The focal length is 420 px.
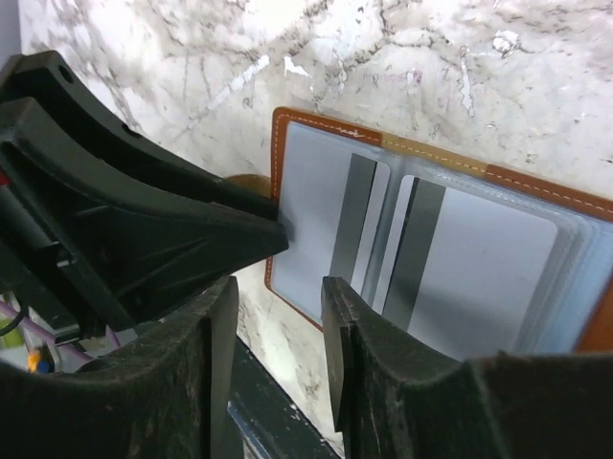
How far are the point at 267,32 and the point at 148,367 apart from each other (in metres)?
0.185

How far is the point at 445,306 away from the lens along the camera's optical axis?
0.152m

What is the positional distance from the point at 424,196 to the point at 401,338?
0.245 ft

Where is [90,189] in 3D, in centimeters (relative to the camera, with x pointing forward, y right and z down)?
(13.9, -7.3, -1.3)

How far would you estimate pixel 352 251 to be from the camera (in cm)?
18.1

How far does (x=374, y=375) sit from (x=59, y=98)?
0.503ft

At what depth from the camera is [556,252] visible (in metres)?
0.124

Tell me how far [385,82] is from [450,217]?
61mm

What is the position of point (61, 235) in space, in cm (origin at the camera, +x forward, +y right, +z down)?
(14.4, -8.6, 0.2)

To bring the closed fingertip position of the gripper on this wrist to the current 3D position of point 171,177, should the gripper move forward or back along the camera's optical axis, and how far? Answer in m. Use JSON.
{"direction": "forward", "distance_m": 0.034}

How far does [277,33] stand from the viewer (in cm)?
20.2

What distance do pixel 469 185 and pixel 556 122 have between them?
0.101 feet

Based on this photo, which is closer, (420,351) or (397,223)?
(420,351)

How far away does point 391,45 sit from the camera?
6.34 inches

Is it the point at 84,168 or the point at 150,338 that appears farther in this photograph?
the point at 84,168

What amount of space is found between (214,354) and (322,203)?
105mm

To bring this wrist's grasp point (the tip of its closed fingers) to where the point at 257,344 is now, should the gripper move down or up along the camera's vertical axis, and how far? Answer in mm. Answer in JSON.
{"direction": "down", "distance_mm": 56}

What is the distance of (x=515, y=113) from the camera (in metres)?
0.135

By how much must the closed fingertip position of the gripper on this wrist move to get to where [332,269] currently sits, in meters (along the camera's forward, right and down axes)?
(0.043, 0.021, -0.001)

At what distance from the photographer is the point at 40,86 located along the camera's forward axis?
14.9 centimetres

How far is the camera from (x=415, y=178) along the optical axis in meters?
0.152

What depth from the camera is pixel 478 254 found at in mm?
140

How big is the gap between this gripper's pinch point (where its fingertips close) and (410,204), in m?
0.056

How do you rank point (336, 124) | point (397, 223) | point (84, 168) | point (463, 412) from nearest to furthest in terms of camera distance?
point (463, 412) < point (84, 168) < point (397, 223) < point (336, 124)

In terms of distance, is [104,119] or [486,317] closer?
[486,317]

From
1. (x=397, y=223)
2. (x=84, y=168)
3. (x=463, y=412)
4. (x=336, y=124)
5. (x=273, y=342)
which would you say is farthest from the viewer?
(x=273, y=342)

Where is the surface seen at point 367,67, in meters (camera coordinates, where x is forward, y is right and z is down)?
(0.170, 0.025, -0.066)
